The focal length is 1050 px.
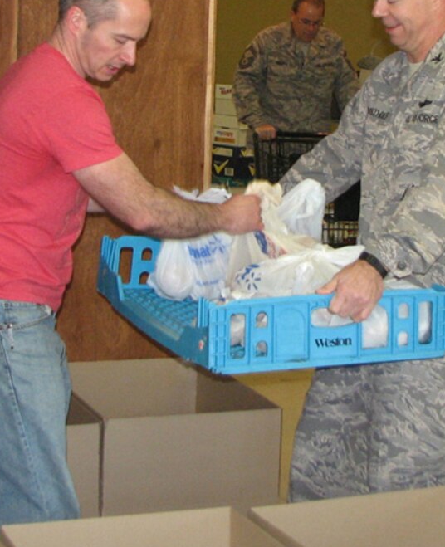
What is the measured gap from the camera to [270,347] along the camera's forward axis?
1991 mm

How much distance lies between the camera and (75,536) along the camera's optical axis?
70.9 inches

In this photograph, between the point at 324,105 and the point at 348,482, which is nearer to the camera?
the point at 348,482

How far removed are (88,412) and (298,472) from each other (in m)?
0.67

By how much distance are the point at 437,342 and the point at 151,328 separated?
2.01 feet

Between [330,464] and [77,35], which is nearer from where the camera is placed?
[77,35]

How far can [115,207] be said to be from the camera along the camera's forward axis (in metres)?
2.20

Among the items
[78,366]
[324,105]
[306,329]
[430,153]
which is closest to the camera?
[306,329]

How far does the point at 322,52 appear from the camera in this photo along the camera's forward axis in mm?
6469

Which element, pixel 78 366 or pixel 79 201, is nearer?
pixel 79 201

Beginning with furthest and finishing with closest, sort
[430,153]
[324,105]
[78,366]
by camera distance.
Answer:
[324,105] > [78,366] > [430,153]

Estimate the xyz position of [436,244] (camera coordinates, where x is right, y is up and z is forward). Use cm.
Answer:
(47, 6, 232)

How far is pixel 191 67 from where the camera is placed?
3689 mm

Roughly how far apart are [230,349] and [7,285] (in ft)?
1.79

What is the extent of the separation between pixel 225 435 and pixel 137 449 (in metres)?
0.27

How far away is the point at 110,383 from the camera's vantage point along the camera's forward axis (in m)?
3.62

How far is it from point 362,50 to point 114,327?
8422 mm

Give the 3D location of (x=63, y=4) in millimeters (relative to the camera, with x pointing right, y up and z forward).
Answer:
(-355, 600, 2328)

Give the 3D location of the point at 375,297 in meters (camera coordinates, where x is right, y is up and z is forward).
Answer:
(0.31, -0.05, 2.09)

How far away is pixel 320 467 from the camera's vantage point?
2.81 m

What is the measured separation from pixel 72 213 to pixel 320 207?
687 millimetres

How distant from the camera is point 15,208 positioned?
221 centimetres

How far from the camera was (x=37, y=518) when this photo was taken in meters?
2.27
